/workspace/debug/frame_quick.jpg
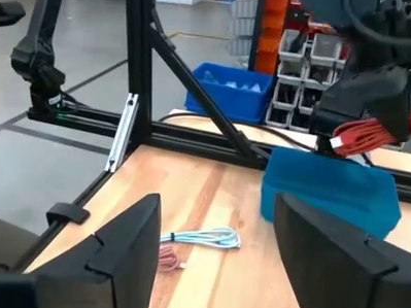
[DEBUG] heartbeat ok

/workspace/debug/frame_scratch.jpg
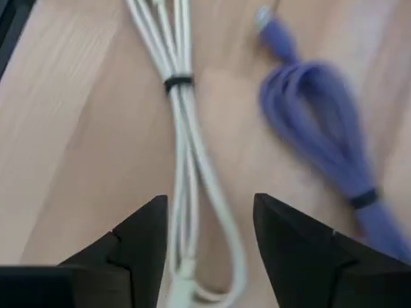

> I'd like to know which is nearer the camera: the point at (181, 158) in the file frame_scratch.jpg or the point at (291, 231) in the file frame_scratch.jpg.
point at (291, 231) in the file frame_scratch.jpg
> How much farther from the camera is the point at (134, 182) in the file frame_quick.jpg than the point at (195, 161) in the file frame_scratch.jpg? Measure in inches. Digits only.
17.4
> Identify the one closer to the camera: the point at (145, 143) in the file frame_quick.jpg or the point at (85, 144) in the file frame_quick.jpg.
point at (145, 143) in the file frame_quick.jpg
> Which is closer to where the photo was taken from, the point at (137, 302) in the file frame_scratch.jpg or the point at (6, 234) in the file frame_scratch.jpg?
point at (137, 302) in the file frame_scratch.jpg
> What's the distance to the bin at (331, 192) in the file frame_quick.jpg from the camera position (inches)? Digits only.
22.3
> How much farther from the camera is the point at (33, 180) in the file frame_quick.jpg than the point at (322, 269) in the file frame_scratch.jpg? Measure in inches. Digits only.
76.6
